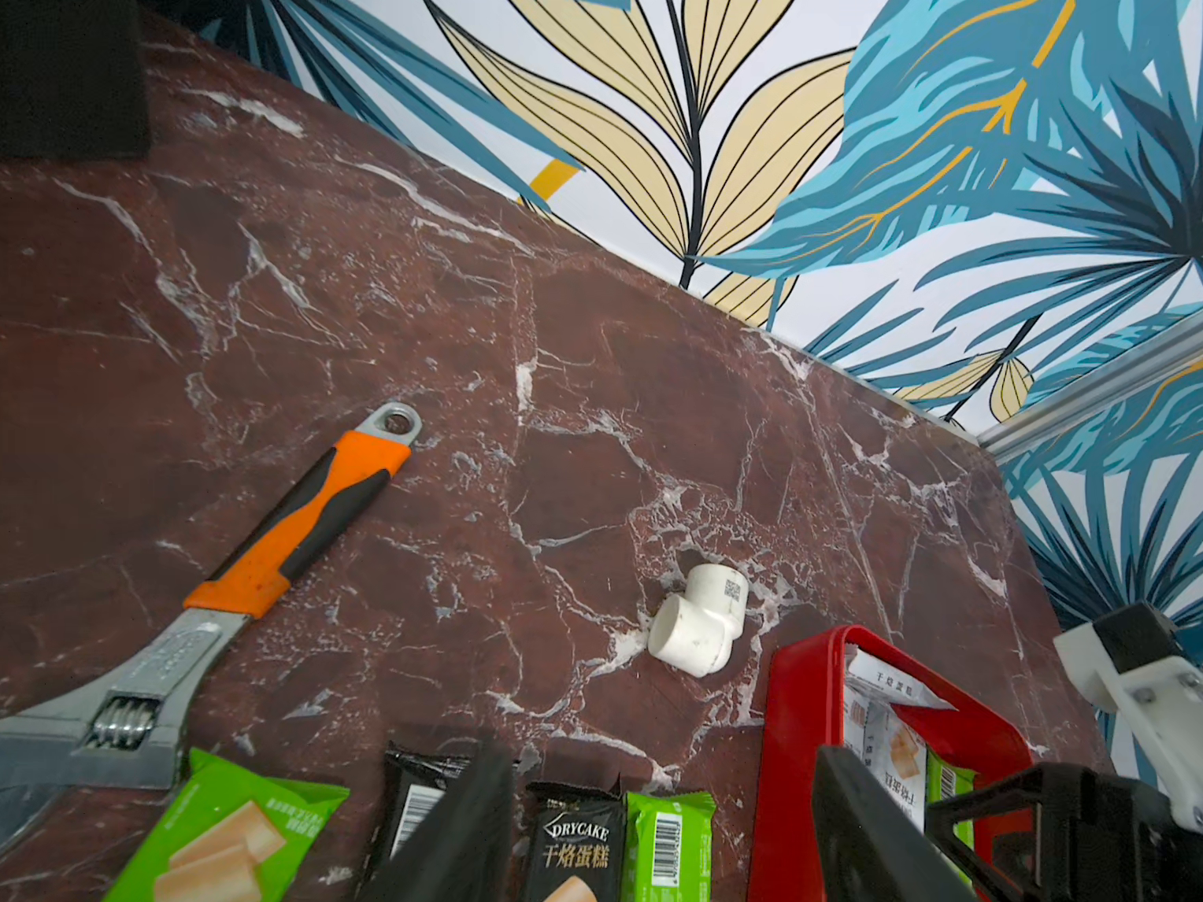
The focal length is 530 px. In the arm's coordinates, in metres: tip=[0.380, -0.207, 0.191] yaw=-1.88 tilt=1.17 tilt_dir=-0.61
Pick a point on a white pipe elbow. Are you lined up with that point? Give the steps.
White pipe elbow: pixel (697, 621)
Going straight down, the gripper lands at: (416, 819)
Error right in the image ≈ 0.116 m
Error up in the image ≈ 0.087 m
Image right, in the arm's axes = (cos(yaw), sin(yaw)) = (cos(-1.88), sin(-1.88)) = (-0.304, -0.953)
Image up, in the arm's axes = (-sin(yaw), cos(yaw)) = (0.953, -0.304)
Move = error right × image right + error up × image up = 0.116 × (-0.304, -0.953) + 0.087 × (0.953, -0.304) = (0.048, -0.137) m
Goal = tip + move = (0.380, -0.207) + (0.048, -0.137) = (0.428, -0.344) m
Length of the move = √(0.048² + (-0.137)²) = 0.145 m
Lined up (within 0.02 m)? 0.145 ≥ 0.02, so no
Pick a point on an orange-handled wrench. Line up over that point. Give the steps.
Orange-handled wrench: pixel (153, 656)
Going straight down, the gripper lands at: (416, 819)
Error right in the image ≈ -0.102 m
Error up in the image ≈ 0.042 m
Image right, in the arm's axes = (cos(yaw), sin(yaw)) = (cos(-1.88), sin(-1.88)) = (-0.304, -0.953)
Image up, in the arm's axes = (-sin(yaw), cos(yaw)) = (0.953, -0.304)
Move = error right × image right + error up × image up = -0.102 × (-0.304, -0.953) + 0.042 × (0.953, -0.304) = (0.071, 0.084) m
Goal = tip + move = (0.380, -0.207) + (0.071, 0.084) = (0.451, -0.123) m
Length of the move = √(0.071² + 0.084²) = 0.110 m
Lined up to begin with (within 0.02 m)? 0.110 ≥ 0.02, so no
